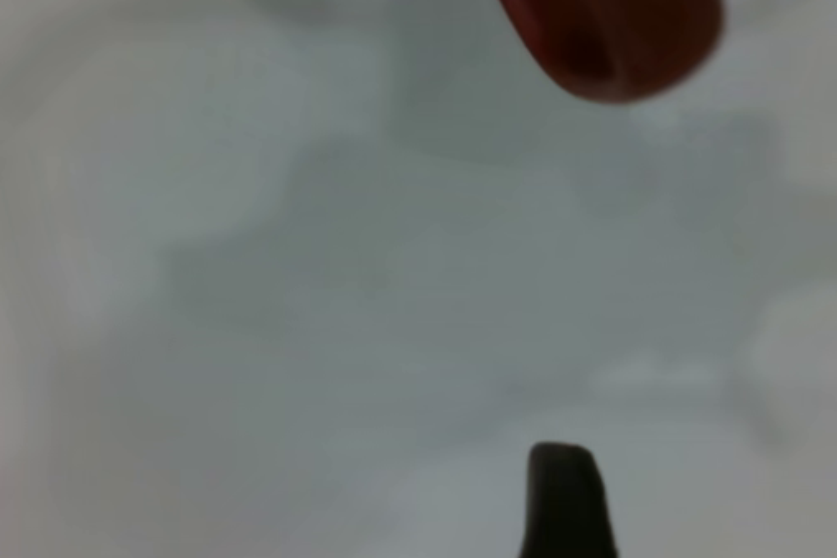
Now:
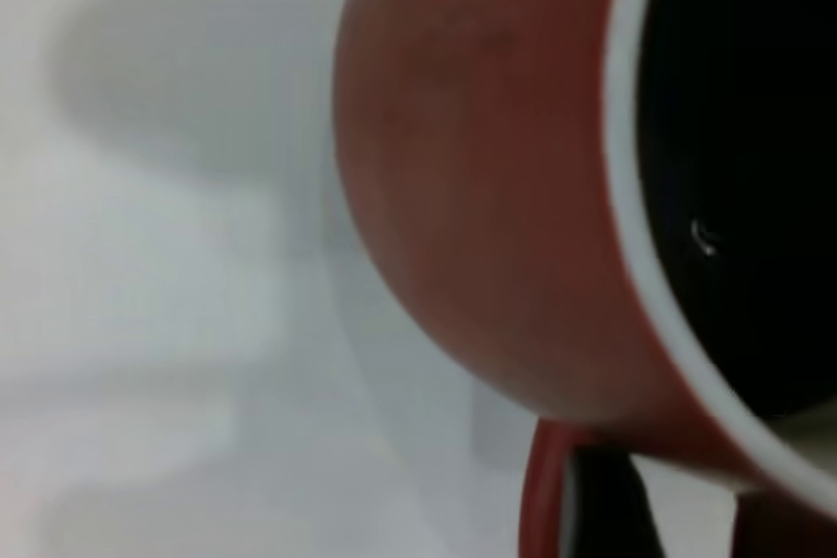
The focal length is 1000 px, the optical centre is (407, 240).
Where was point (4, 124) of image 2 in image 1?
out of view
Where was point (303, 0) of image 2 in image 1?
out of view
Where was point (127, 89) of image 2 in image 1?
out of view
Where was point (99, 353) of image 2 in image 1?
out of view
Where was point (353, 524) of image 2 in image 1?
out of view
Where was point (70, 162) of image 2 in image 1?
out of view
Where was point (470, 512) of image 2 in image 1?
out of view
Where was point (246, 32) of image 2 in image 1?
out of view
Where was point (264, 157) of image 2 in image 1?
out of view
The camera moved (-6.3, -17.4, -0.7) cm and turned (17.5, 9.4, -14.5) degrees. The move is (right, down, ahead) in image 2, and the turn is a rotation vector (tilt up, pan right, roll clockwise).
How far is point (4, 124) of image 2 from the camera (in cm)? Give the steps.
Match in image 1: out of view, so can't triangulate
Estimated depth ≈ 14.6 cm
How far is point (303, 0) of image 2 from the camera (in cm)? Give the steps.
Match in image 1: out of view, so can't triangulate
Estimated depth ≈ 15.6 cm
